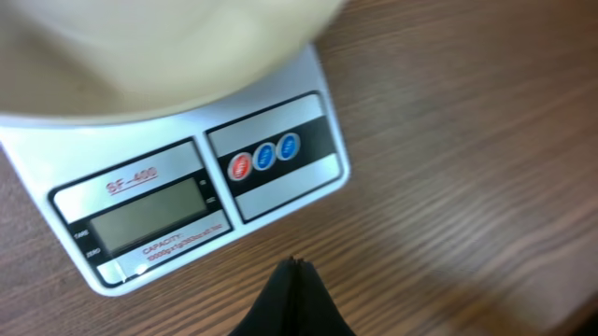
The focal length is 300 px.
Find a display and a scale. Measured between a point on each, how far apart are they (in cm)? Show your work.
Display: at (175, 203), depth ~ 15.2 cm
Scale: at (152, 189), depth ~ 14.7 cm
Difference across the image ~ 1.2 cm
Depth difference = 15.2 - 14.7 = 0.5 cm
Distance = sqrt(difference across the image**2 + depth difference**2) = sqrt(1.2**2 + 0.5**2) = 1.3 cm
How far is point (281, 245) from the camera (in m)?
0.19
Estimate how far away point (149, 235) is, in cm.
15.0
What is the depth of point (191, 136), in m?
0.15
